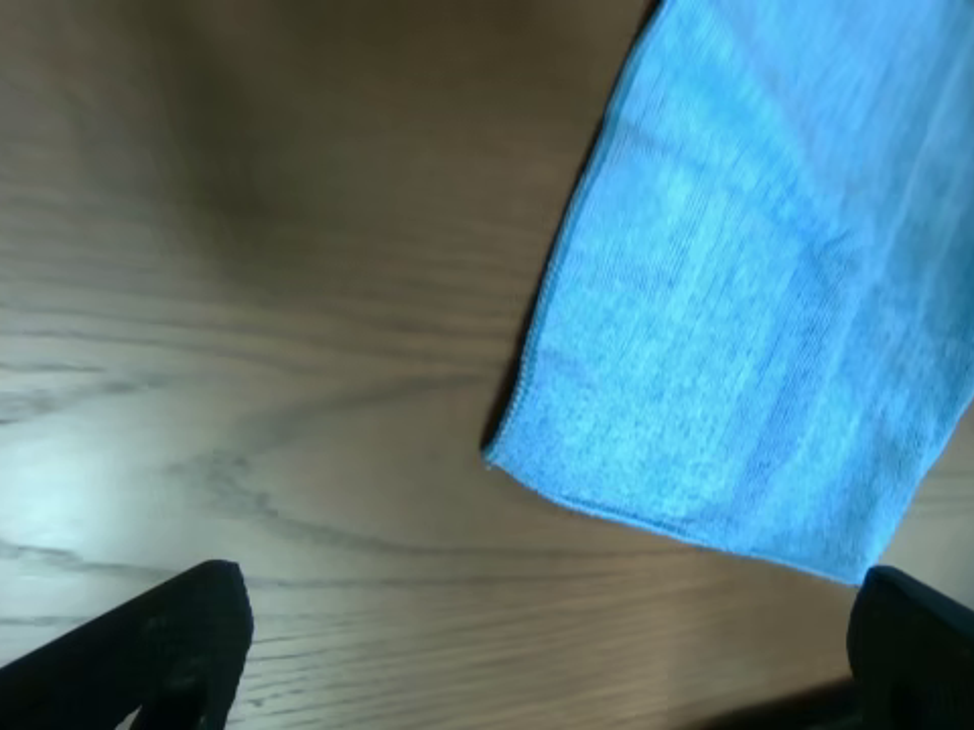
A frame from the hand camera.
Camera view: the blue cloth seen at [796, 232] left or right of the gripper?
right
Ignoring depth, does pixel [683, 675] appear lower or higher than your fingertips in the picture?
lower
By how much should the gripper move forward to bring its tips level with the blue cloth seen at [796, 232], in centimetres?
23.5
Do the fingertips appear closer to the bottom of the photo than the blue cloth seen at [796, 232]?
yes
